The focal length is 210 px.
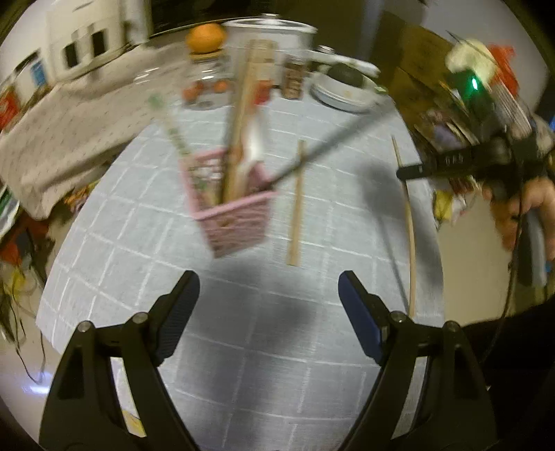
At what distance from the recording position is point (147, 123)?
514mm

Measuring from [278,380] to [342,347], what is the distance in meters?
0.080

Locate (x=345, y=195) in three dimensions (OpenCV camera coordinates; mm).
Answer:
(118, -35, 311)

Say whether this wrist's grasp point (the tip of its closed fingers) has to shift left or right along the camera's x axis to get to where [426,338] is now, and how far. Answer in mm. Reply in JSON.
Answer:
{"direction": "right", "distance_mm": 62}

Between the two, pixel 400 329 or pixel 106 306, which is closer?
pixel 400 329

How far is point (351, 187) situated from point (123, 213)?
1.171 ft

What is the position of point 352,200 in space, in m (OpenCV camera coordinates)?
(0.128, -0.027, 0.307)

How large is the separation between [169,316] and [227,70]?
1.581 ft

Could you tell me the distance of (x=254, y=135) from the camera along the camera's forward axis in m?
0.186

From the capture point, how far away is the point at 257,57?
0.525 ft

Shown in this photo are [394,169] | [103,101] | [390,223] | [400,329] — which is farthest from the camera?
[103,101]

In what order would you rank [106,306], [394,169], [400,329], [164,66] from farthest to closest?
[164,66], [394,169], [106,306], [400,329]

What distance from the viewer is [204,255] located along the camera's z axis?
0.248 meters

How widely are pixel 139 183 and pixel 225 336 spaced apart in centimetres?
26.2

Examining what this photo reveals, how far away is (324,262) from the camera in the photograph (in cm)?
25.4

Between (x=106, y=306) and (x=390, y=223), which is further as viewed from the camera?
(x=390, y=223)

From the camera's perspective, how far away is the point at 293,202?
0.297 meters

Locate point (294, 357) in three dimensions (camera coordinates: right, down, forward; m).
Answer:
(0.028, 0.149, 0.194)

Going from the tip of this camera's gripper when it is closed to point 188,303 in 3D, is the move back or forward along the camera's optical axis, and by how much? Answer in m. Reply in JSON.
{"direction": "back", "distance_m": 0.034}

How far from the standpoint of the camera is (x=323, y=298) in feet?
0.754

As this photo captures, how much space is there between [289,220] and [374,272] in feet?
0.442

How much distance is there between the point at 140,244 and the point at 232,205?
16.5 centimetres

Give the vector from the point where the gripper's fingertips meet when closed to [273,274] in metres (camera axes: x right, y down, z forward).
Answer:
(0.007, 0.030, 0.112)

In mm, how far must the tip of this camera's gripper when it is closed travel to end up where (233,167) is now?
111

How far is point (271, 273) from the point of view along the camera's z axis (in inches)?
9.58

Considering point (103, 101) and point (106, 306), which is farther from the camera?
point (103, 101)

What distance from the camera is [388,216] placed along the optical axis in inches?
11.71
